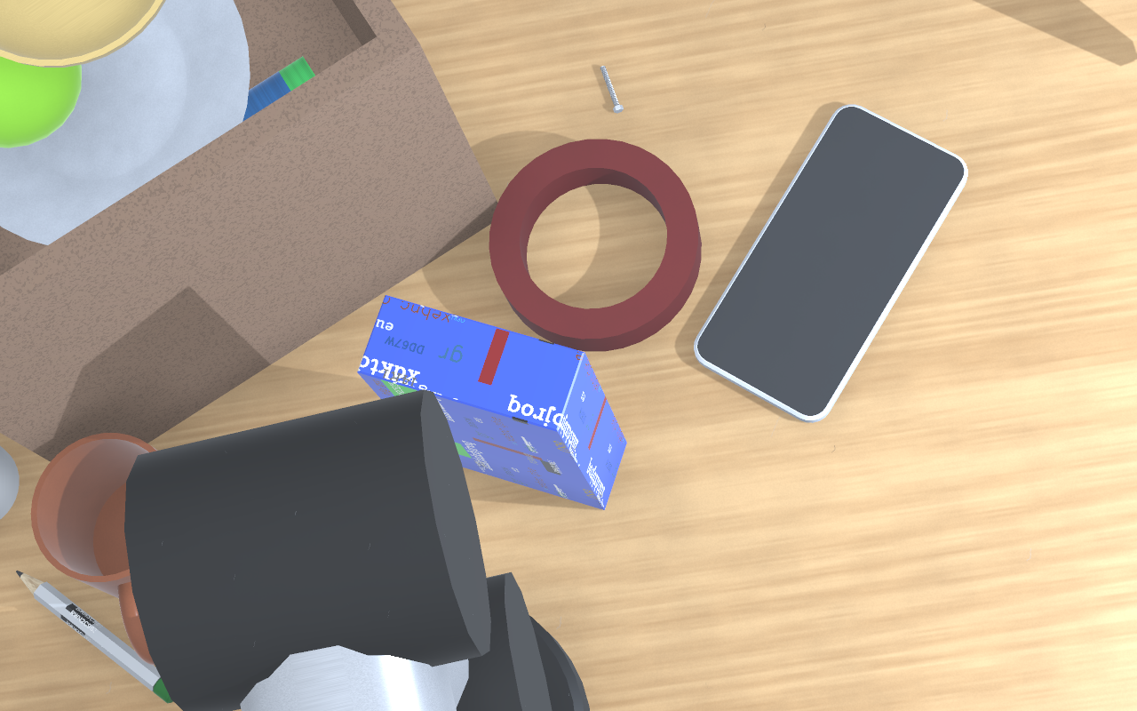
Which has the lower depth value, the phone at <830, 262> or the box at <502, 398>?
the box
please estimate depth for point <646, 539>
around 1021 mm
Is it point <542, 710> or point <408, 17> that's closer to the camera?
point <542, 710>
how far away is the pencil at <96, 635> from the camera in this shot
around 1036 mm
Point <202, 558> nearer to the lens than point <345, 400>? Answer yes or no.
yes
